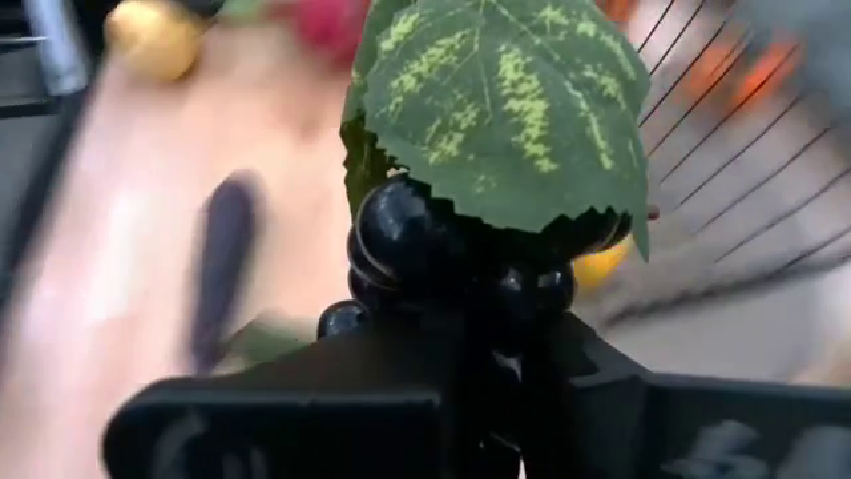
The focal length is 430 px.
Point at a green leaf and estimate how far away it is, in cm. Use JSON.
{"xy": [509, 80], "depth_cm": 7.9}
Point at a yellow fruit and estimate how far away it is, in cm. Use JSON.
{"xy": [154, 32], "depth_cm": 40.7}
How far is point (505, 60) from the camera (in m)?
0.080
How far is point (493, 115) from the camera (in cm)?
7.9
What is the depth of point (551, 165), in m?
0.078
